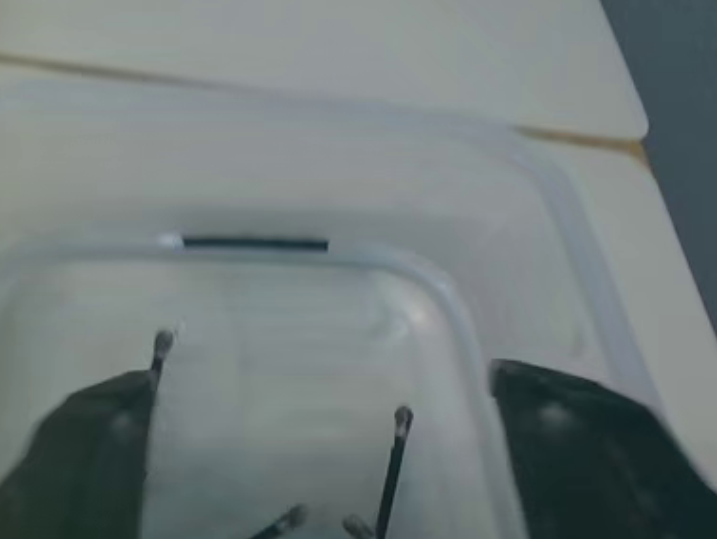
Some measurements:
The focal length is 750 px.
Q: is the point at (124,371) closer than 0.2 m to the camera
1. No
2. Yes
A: 2.
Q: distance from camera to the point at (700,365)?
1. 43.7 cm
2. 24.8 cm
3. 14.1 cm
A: 2.
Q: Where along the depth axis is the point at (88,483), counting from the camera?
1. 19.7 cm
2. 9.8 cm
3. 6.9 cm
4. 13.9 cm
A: 3.
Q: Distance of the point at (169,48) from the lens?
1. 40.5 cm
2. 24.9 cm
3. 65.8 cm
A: 2.
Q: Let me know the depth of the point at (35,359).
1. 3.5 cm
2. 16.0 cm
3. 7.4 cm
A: 2.
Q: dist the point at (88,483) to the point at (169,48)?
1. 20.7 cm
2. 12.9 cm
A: 1.
